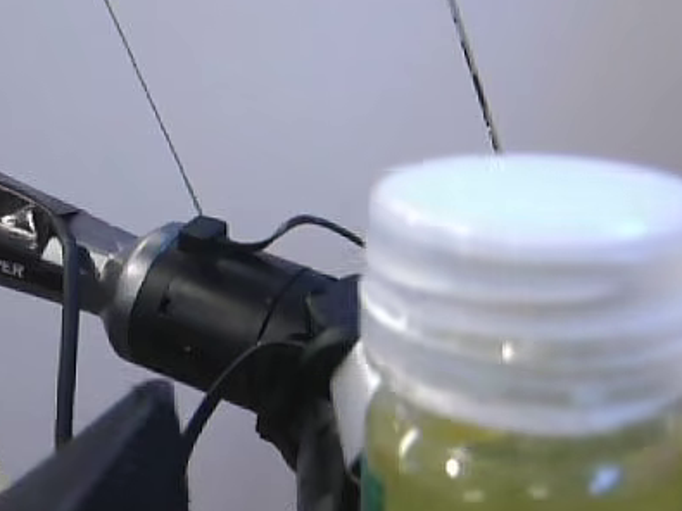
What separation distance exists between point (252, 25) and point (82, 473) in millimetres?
1084

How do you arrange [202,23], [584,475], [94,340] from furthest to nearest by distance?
1. [94,340]
2. [202,23]
3. [584,475]

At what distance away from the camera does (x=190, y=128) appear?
115.3 cm

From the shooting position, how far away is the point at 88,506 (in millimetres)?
91

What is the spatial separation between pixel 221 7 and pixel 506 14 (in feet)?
1.252

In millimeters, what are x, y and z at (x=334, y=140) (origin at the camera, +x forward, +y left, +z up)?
(1172, 10, 159)

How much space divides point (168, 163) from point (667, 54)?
719 millimetres

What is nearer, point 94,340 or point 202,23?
point 202,23

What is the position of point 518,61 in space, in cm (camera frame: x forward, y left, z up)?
(115.5, -24.7, 27.1)

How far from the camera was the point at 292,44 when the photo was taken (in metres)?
1.133

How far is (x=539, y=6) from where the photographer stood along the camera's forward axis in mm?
1140

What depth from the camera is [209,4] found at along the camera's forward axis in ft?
3.646

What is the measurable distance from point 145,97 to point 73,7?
5.40 inches

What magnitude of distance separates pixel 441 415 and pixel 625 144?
1.195 m

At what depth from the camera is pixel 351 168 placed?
1.184 meters

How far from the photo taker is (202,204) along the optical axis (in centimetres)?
118.0

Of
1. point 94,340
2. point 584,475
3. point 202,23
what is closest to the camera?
point 584,475

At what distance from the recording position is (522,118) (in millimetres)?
1175

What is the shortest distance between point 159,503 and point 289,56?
3.510 feet

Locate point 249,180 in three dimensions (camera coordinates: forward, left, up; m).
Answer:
(1.178, 0.125, 0.104)

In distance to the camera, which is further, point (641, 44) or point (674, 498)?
point (641, 44)

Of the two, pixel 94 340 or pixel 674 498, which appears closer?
pixel 674 498

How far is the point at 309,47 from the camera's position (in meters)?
1.136
